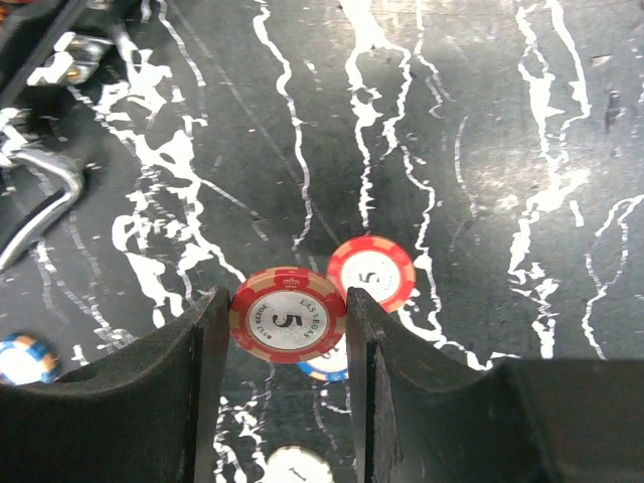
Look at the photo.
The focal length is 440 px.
<question>How far away from the viewer does point 173,429 sit?</question>
<answer>about 87 mm</answer>
<question>Tell me how far it is between point 97,374 and point 479,104.</question>
<answer>about 156 mm</answer>
<question>From the camera, how far is point 232,385?</question>
<answer>about 246 mm</answer>
<question>am i right that point 237,252 is further from camera than point 406,363
Yes or no?</question>
<answer>yes</answer>
<question>Can you tell if point 97,374 is closer to the camera than point 479,104? Yes or no?</question>
<answer>yes</answer>
<question>Between point 173,429 and point 232,385, how far is it?</question>
<answer>about 166 mm</answer>
